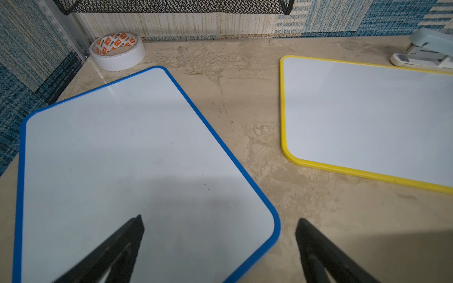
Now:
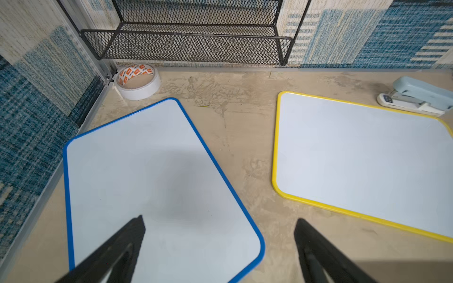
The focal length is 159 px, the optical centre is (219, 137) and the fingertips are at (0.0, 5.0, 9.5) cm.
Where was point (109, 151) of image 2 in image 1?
[79, 123]
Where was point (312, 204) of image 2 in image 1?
[333, 170]
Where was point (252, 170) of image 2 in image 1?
[256, 136]
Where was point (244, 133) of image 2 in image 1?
[244, 99]
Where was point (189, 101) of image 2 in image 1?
[178, 69]
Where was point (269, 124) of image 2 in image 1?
[273, 89]
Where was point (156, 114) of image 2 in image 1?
[139, 82]
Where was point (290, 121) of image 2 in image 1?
[296, 84]
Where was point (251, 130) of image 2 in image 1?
[253, 96]
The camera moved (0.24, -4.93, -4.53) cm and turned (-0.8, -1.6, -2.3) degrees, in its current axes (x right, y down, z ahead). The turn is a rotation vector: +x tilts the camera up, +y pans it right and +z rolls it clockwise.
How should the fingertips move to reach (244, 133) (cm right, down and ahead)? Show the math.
Match in image 1: (244, 99)
Lens distortion: small
Without the rotation = (244, 99) rotated by (0.8, 1.6, 2.3) degrees = (250, 98)
Disparity in y = 98 - 133 = -35 px
Pixels from centre = 98 - 137 = -39 px
Depth = (focal length * move down - pixels from centre * move ahead) / disparity = (159 * (-4.93) - (-39) * (-4.53)) / (-35) = (-783.87 - 176.67) / (-35) = -960.54 / (-35) = 27.4 cm
Right of the camera = (x - centre x) * depth / focal length = (244 - 219) * 27.4 / 159 = 4.3 cm
Down from the camera = (y - centre y) * depth / focal length = (133 - 137) * 27.4 / 159 = -0.7 cm
Offset = (right, down, depth) - fingertips = (4.3, -0.7, 27.4) - (0.0, 5.0, 9.5) = (4.3, -5.7, 17.9) cm
Between the fingers? no
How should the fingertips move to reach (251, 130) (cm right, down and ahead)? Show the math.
Match in image 1: (253, 96)
Lens distortion: small
Without the rotation = (253, 96) rotated by (0.8, 1.6, 2.3) degrees = (259, 95)
Disparity in y = 95 - 130 = -35 px
Pixels from centre = 95 - 137 = -42 px
Depth = (focal length * move down - pixels from centre * move ahead) / disparity = (159 * (-4.93) - (-42) * (-4.53)) / (-35) = (-783.87 - 190.26) / (-35) = -974.13 / (-35) = 27.8 cm
Right of the camera: about 5.7 cm
Down from the camera: about -1.1 cm
Offset = (right, down, depth) - fingertips = (5.7, -1.1, 27.8) - (0.0, 5.0, 9.5) = (5.7, -6.1, 18.3) cm
Between the fingers? no
